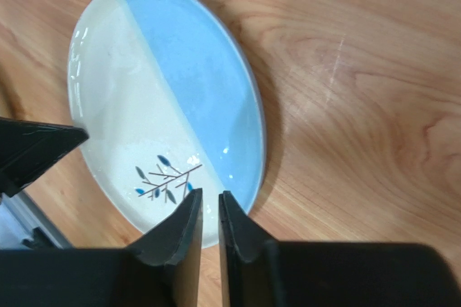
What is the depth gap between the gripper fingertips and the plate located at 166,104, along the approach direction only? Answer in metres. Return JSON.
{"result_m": 0.091}
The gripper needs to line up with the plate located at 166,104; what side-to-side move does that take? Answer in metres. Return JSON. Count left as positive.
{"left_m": 0.032}
